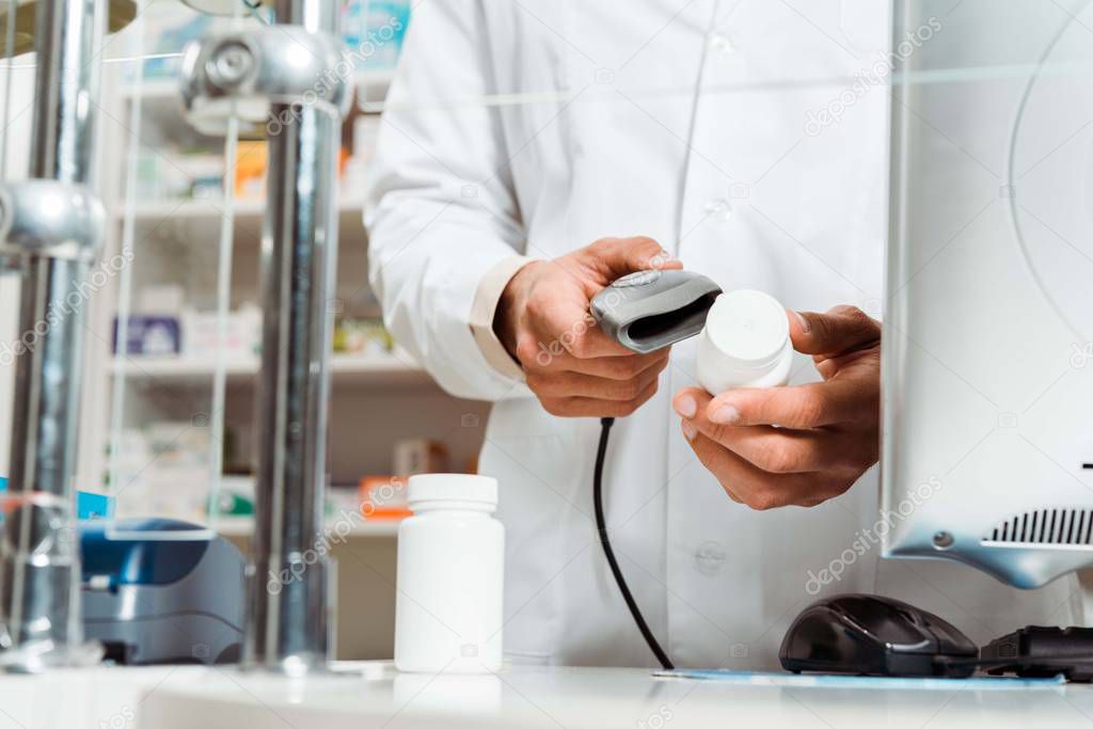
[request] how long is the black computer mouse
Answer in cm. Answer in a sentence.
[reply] Taking its longest dimension, the black computer mouse measures about 9.9 centimeters.
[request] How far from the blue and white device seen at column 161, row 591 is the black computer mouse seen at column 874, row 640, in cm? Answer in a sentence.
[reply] The 3D distance between the black computer mouse seen at column 874, row 640 and the blue and white device seen at column 161, row 591 comes to 41.6 centimeters.
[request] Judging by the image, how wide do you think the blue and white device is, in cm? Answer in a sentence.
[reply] The real width of the blue and white device is roughly 8.9 centimeters.
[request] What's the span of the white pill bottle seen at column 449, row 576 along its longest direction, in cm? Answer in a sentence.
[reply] At full length, the white pill bottle seen at column 449, row 576 measures close to 10.9 centimeters.
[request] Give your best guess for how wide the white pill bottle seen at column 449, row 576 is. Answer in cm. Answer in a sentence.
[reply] The white pill bottle seen at column 449, row 576 is roughly 5.7 centimeters across.
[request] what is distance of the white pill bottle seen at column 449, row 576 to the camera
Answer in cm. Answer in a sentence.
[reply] From the look of it, the white pill bottle seen at column 449, row 576 is 96.3 centimeters from the camera.
